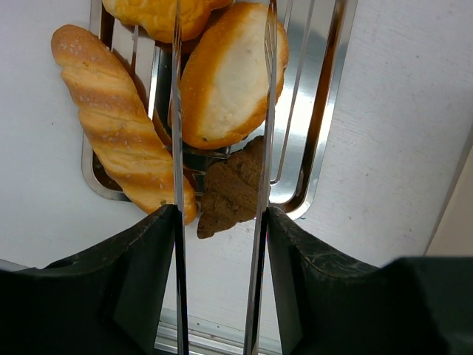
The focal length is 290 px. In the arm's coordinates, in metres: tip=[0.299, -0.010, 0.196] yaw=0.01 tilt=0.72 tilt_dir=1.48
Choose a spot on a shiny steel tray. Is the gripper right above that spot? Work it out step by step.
Shiny steel tray: pixel (303, 116)
Going straight down, the gripper lands at: (214, 173)
Gap right in the image ≈ 0.099 m
Gap up in the image ≈ 0.057 m
Image right, in the arm's axes = (cos(yaw), sin(yaw)) = (cos(0.01), sin(0.01)) = (1.000, 0.010)
Image up, in the arm's axes = (-sin(yaw), cos(yaw)) = (-0.010, 1.000)
Move = gap right × image right + gap up × image up = 0.099 × (1.000, 0.010) + 0.057 × (-0.010, 1.000) = (0.098, 0.058) m
New position = tip + move = (0.299, -0.010) + (0.098, 0.058) = (0.397, 0.048) m
Length of the move = √(0.098² + 0.058²) = 0.114 m
Lined up (within 0.02 m)? 0.114 ≥ 0.02, so no
